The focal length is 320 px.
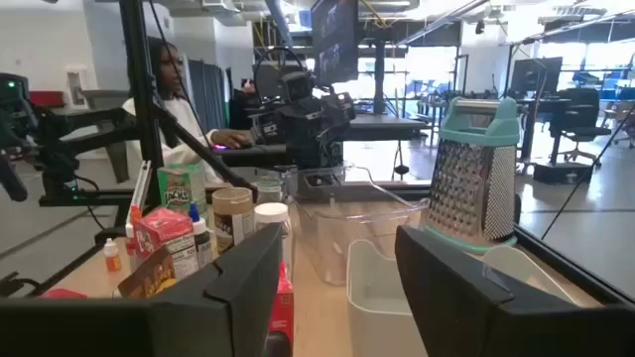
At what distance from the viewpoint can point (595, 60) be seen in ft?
13.895

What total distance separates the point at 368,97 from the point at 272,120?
3.655ft

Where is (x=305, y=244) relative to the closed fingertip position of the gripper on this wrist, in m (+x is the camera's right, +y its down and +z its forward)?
(-0.028, 0.089, 0.433)

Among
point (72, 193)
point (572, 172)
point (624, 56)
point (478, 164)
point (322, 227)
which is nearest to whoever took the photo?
point (322, 227)

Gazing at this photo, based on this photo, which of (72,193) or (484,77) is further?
(484,77)

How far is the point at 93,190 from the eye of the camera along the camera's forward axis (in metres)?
0.803

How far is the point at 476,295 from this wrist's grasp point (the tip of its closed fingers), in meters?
0.051

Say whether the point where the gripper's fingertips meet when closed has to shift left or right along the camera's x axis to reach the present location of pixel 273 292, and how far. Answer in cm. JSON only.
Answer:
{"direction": "left", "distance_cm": 2.3}

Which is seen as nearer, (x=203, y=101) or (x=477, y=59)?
(x=477, y=59)

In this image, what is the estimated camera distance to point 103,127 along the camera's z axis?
78.9 cm

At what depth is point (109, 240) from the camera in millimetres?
493

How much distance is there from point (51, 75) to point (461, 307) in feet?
20.572

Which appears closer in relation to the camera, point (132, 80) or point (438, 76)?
point (132, 80)

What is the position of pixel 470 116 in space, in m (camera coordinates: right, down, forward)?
(0.269, -0.111, 0.555)

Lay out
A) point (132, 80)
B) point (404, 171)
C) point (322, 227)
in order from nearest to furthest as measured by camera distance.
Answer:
point (322, 227) < point (132, 80) < point (404, 171)

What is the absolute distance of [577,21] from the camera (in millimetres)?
4204

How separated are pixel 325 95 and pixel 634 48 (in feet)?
18.350

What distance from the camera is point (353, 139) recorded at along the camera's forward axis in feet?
3.749

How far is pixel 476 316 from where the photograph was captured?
0.063 m

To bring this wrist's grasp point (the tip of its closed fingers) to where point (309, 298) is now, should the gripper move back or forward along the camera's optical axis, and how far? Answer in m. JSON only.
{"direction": "forward", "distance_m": 0.306}

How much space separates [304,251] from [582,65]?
5.451 meters

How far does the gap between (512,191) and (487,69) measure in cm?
466.2

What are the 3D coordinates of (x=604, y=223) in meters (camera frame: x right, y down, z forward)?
(2.476, 0.370, 2.727)

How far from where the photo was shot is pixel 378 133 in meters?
1.154

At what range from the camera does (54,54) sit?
464.0 cm

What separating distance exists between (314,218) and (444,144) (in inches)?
10.91

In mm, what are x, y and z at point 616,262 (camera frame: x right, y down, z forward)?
(2009, 546, 2129)
